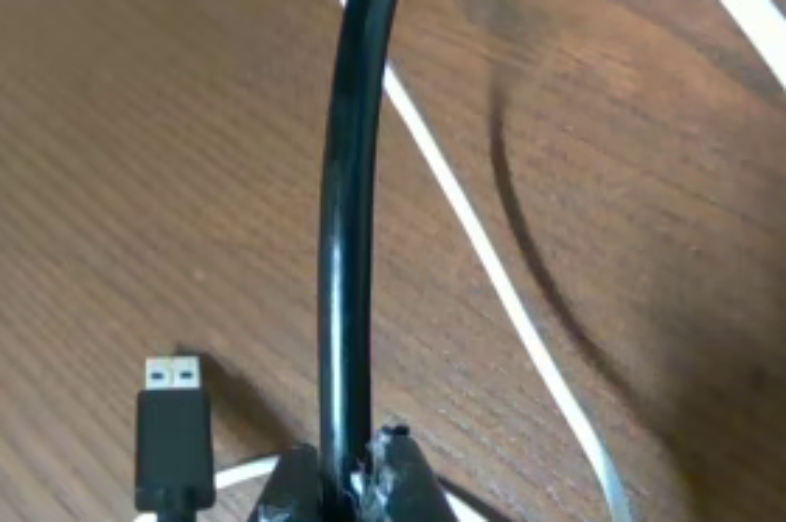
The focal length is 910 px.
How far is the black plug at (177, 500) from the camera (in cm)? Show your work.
Actual size ≈ 1.4 cm
Edges: (136, 500), (211, 500)
Apparent size = 211 - 136 = 75 px
Depth = focal length × actual size / apparent size = 910 × 1.4 / 75 = 17.0 cm
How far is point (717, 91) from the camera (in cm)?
18.4
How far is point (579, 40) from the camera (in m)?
0.197
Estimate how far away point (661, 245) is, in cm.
17.7
